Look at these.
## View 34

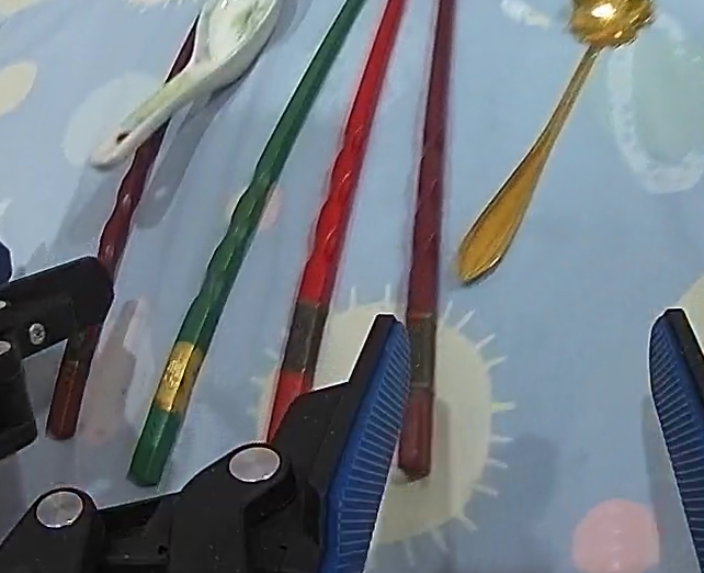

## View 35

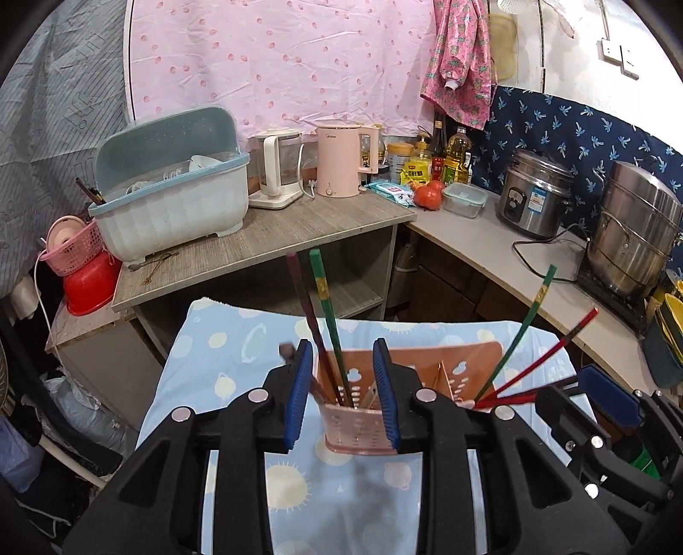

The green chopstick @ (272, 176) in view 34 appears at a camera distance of 8.3 in.
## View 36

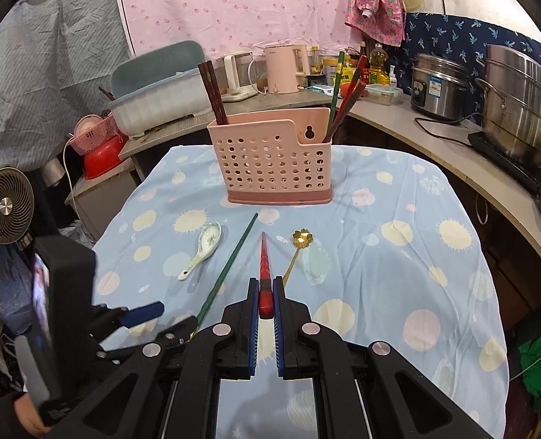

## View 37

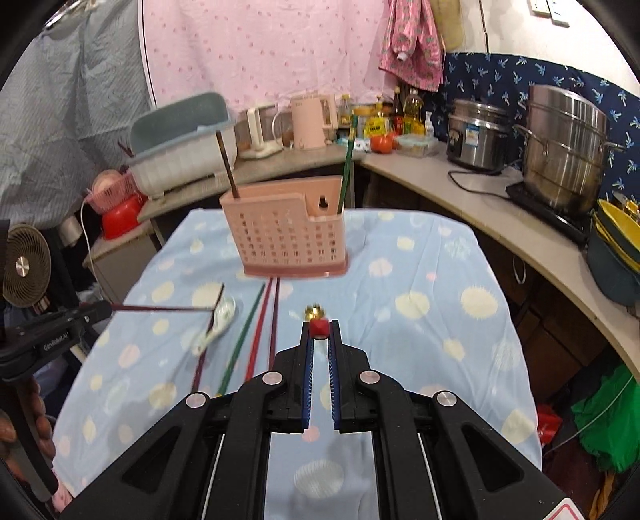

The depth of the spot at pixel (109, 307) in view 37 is 7.1 in.
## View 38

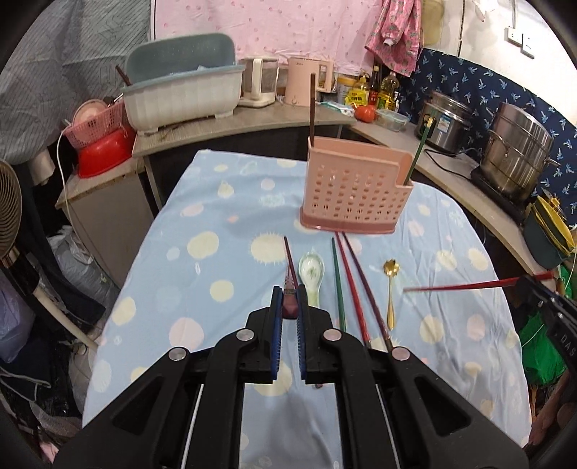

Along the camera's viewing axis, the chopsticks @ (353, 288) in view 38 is 12.1 in out.
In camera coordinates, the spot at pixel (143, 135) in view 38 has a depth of 21.6 in.
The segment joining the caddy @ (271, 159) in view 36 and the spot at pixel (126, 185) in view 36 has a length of 26.7 in.
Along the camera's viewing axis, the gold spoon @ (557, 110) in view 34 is 7.7 in out.
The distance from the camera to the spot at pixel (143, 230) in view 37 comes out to 28.1 in.
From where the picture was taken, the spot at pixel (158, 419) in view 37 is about 8.9 in away.
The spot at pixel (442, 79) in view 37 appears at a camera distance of 33.8 in.
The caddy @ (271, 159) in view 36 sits 13.3 in from the camera.
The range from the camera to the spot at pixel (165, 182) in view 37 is 27.3 in.
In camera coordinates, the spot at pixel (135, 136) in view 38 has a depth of 23.8 in.
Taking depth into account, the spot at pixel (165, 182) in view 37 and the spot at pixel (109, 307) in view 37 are 27.4 in apart.
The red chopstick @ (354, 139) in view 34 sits 8.2 in from the camera.
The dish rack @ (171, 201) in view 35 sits 18.0 in from the camera.
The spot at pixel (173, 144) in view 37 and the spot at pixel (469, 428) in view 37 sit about 35.0 in from each other.
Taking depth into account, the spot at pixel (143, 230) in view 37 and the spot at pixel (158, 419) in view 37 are 28.7 in apart.
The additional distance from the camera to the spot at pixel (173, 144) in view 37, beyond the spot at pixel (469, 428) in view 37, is 22.6 in.
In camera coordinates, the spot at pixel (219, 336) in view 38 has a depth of 9.6 in.
